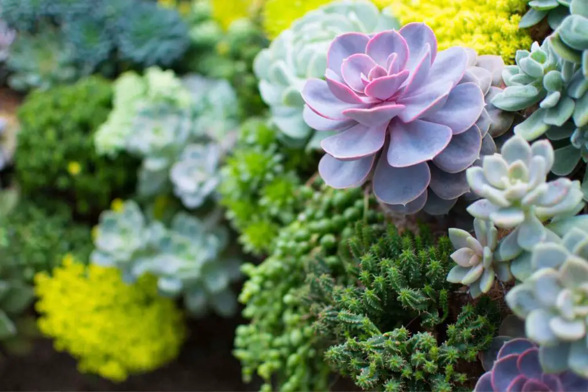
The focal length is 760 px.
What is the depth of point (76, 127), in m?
0.755
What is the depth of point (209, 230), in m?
0.743
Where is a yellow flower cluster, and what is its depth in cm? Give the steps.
Pixel: (108, 319)
Edges: (35, 288), (178, 350)
Apparent span = √((178 - 35)² + (350 - 288)²) = 156 px
Real span ≈ 15.3 cm
Depth = focal length × real span / apparent span = 760 × 15.3 / 156 = 74.5 cm
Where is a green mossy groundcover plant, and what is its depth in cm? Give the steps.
Pixel: (70, 148)
Edges: (52, 88), (91, 215)
Apparent span = √((91 - 52)² + (215 - 88)²) = 133 px
Real span ≈ 13.4 cm
Depth = focal length × real span / apparent span = 760 × 13.4 / 133 = 76.6 cm
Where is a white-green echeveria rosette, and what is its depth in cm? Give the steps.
Pixel: (520, 193)
Edges: (515, 256), (521, 137)
Apparent span = √((521 - 515)² + (256 - 137)²) = 119 px
Real span ≈ 7.2 cm
Depth = focal length × real span / apparent span = 760 × 7.2 / 119 = 46.0 cm
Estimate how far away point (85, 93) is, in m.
0.774
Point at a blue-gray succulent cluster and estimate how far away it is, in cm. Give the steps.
Pixel: (170, 255)
Edges: (99, 224), (230, 283)
Apparent span = √((230 - 99)² + (283 - 224)²) = 144 px
Real span ≈ 13.9 cm
Depth = focal length × real span / apparent span = 760 × 13.9 / 144 = 73.4 cm
